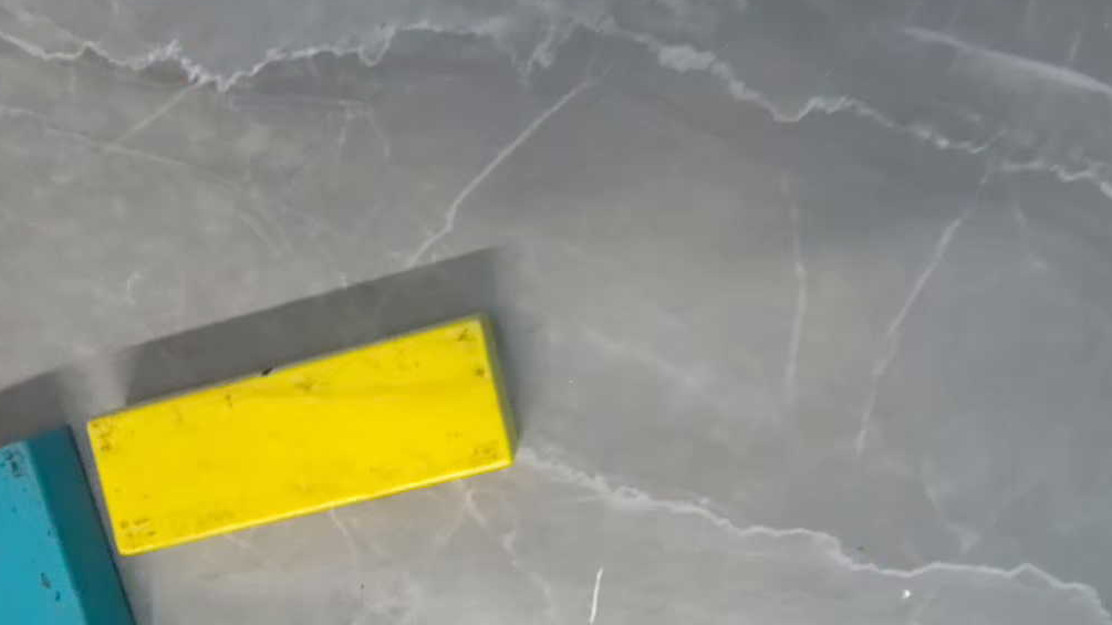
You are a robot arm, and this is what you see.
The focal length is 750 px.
**Question:** Measure longest side of the yellow block at pixel 372,423.
**Answer:** 8.9 centimetres

**Question:** Say the depth of the blue block at pixel 24,547.
**Answer:** 16.6 centimetres

